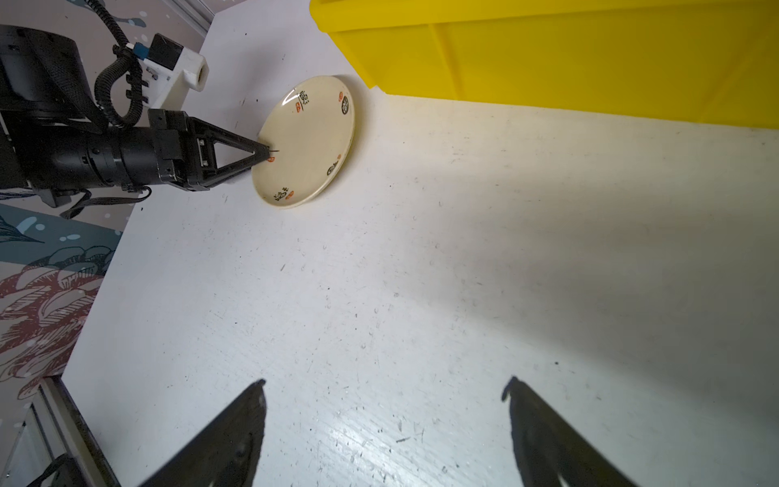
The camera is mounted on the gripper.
does the cream plate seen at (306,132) fall within 200 mm of gripper tips
Reply YES or NO.
NO

Robot: what's my move to the yellow bin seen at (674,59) in my own frame, on all axes in millimeters? No need to be exact.
141 mm to the right, 102 mm up and 96 mm forward, relative to the hand.

